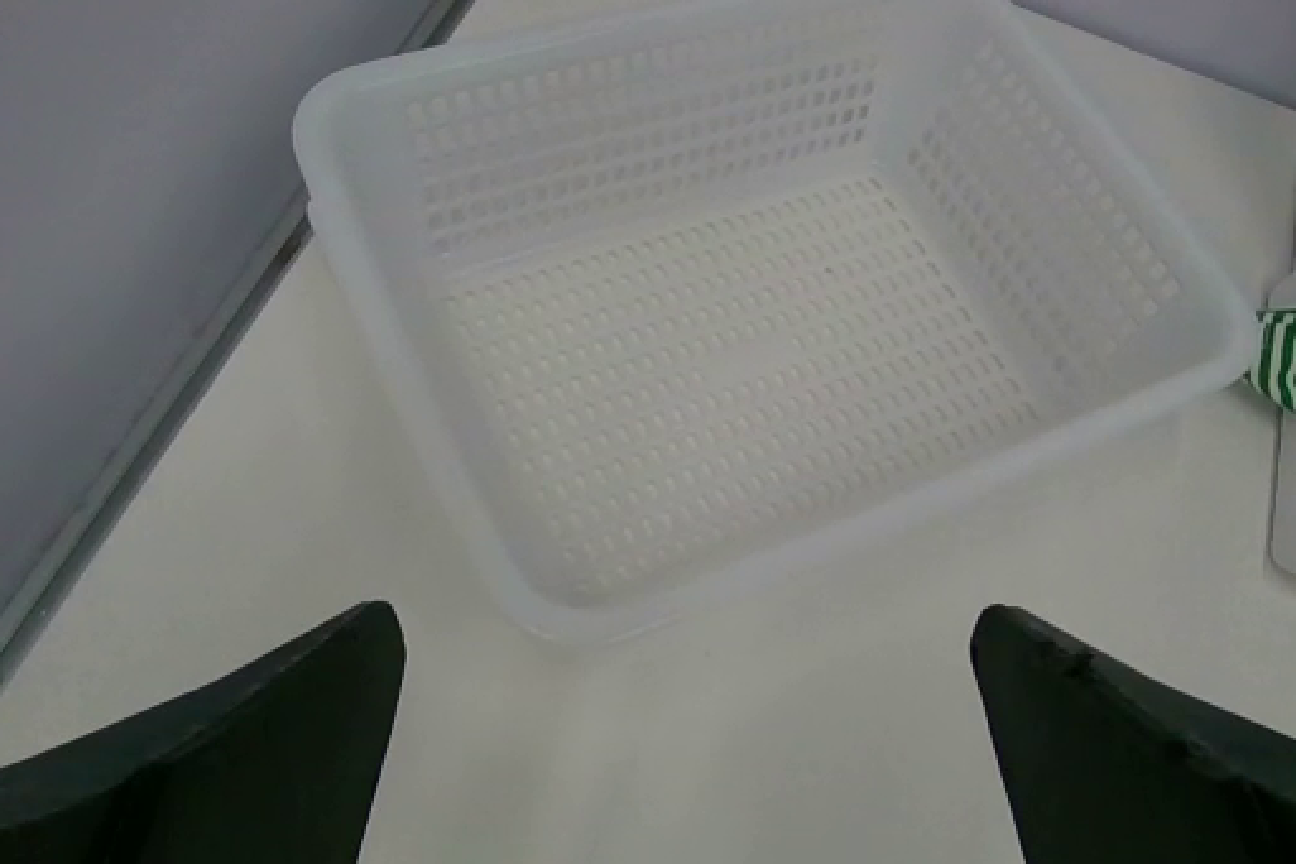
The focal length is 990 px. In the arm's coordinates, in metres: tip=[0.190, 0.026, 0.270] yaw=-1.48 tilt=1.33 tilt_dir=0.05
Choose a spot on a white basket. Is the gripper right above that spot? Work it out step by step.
White basket: pixel (736, 279)
Where the gripper would land: (594, 858)
Gap right in the picture ~ 0.056 m
Gap up in the picture ~ 0.286 m
Picture right, in the arm's axes = (cos(yaw), sin(yaw)) = (cos(-1.48), sin(-1.48)) = (0.091, -0.996)
Picture up, in the arm's axes = (-sin(yaw), cos(yaw)) = (0.996, 0.091)
Move = gap right * picture right + gap up * picture up = 0.056 * (0.091, -0.996) + 0.286 * (0.996, 0.091) = (0.290, -0.030) m
New position = tip + move = (0.190, 0.026) + (0.290, -0.030) = (0.480, -0.004) m
Distance to move = sqrt(0.290**2 + (-0.030)**2) = 0.292 m
Lined up (within 0.02 m)? 0.292 >= 0.02, so no
